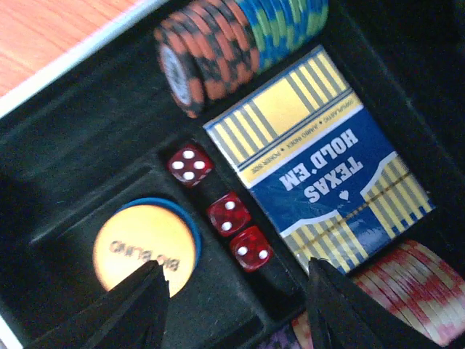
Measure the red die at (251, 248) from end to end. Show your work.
True size ≈ 1.7 cm
Edge pixels: (241, 233), (262, 265)
Apparent size = sqrt((262 - 241)^2 + (265 - 233)^2) = 38 px
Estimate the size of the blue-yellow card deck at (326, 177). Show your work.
True size ≈ 8.9 cm
Edge pixels: (262, 86), (378, 249)
Apparent size = sqrt((378 - 262)^2 + (249 - 86)^2) = 200 px
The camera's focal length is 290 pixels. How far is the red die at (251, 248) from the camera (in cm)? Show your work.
Depth = focal length * true size / apparent size = 290 * 1.7 / 38 = 13.0 cm
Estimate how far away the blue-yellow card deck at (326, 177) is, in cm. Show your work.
Depth = focal length * true size / apparent size = 290 * 8.9 / 200 = 12.9 cm
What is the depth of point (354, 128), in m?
0.127
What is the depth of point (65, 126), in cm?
13.9
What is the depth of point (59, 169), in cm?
14.4
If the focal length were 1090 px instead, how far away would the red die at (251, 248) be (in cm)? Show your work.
Depth = focal length * true size / apparent size = 1090 * 1.7 / 38 = 48.8 cm
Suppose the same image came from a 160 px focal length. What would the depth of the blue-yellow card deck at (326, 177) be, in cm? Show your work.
Depth = focal length * true size / apparent size = 160 * 8.9 / 200 = 7.1 cm
